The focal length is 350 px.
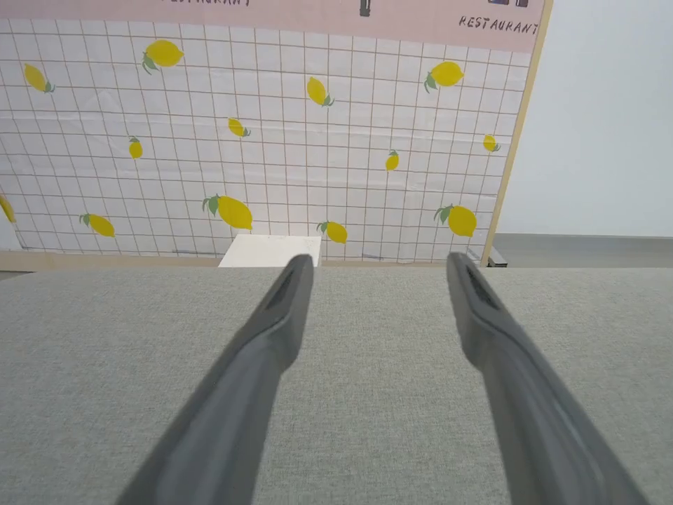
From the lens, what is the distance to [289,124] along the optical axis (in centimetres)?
75.9

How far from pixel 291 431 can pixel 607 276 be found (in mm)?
417

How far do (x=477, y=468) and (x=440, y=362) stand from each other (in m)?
0.080

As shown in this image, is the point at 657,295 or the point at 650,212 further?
the point at 650,212

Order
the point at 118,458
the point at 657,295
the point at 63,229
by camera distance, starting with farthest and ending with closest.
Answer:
the point at 63,229
the point at 657,295
the point at 118,458

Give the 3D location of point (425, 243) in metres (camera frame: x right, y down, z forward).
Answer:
(0.244, -0.027, 0.909)

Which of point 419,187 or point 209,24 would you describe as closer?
point 209,24

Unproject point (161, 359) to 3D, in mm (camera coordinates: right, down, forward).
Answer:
(-132, 81, 272)

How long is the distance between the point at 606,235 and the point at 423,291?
1.123m

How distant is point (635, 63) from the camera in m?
0.817

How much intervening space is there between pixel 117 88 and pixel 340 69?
0.467m

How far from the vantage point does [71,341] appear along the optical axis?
0.294 meters

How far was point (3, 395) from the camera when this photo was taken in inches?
9.75

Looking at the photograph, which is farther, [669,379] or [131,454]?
[669,379]

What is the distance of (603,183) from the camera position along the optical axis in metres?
0.994

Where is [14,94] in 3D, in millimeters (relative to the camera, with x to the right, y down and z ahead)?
(-680, -334, 736)

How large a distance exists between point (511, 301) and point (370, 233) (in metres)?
0.575

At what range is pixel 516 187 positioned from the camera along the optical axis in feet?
3.292

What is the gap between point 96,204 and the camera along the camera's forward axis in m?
0.868

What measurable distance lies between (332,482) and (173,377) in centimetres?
13.7

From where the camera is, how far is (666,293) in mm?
360

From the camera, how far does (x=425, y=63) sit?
0.691m

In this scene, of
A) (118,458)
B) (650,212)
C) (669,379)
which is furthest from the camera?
(650,212)
